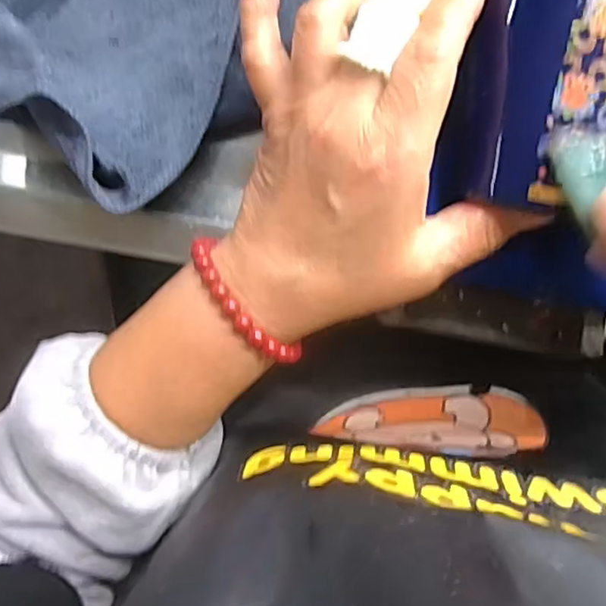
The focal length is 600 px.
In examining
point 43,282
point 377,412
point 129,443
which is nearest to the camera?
point 129,443

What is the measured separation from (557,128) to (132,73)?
203 millimetres

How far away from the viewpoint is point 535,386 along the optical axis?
349 mm

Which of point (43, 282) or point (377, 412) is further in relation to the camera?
point (43, 282)

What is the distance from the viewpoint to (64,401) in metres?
0.257

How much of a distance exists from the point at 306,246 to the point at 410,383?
0.170 meters

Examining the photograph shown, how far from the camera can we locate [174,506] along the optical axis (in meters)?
0.276

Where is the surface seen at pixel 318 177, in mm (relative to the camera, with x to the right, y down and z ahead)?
(6, -46, 218)

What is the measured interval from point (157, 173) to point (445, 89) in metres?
0.155

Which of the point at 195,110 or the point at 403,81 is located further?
the point at 195,110

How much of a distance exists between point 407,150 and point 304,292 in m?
0.067

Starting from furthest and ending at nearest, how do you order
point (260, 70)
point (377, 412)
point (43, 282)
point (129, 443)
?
point (43, 282), point (377, 412), point (129, 443), point (260, 70)

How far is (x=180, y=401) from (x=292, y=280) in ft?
0.234

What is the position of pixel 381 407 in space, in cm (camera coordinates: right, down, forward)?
(4.6, 5.9, 35.5)

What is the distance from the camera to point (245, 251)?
24.2cm

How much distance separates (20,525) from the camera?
0.848 ft

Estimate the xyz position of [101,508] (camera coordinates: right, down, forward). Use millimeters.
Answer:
(-80, 81, 254)

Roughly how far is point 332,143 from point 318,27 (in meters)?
0.044

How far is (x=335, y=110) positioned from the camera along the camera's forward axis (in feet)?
0.697

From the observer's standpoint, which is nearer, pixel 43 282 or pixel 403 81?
pixel 403 81

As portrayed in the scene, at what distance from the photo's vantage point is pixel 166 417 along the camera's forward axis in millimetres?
257

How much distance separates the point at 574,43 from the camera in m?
0.192

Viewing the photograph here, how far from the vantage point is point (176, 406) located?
0.256 meters
